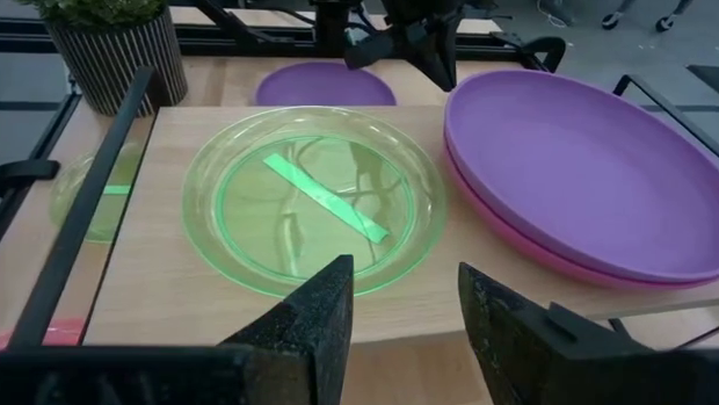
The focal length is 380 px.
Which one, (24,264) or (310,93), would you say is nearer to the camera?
(24,264)

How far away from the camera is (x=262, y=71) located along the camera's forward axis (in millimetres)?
582

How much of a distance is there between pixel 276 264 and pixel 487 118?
0.190 metres

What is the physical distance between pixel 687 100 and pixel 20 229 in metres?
3.102

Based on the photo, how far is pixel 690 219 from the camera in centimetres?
22.9

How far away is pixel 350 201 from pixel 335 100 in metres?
0.340

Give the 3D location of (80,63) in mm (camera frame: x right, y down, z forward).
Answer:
(-317, -158, 425)

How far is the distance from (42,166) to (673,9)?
4135 millimetres

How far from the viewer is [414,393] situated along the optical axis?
293 mm

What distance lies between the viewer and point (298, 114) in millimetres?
274

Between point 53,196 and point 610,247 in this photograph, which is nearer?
point 610,247

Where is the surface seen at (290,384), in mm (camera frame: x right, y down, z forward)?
(-10, 25, 52)

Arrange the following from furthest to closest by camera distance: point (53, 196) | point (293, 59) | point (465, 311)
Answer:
point (293, 59)
point (53, 196)
point (465, 311)

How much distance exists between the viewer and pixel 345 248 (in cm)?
20.2

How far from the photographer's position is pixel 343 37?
0.615 metres

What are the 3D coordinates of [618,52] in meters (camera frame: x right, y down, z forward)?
(1.848, -1.066, 2.617)

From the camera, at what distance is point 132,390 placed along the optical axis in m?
0.037

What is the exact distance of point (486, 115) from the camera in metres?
0.282

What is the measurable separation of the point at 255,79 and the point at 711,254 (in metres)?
0.549

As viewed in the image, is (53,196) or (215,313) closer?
(215,313)

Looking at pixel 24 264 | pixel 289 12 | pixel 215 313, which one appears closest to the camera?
pixel 215 313

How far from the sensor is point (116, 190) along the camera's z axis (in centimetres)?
39.5

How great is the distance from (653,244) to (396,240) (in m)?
0.154
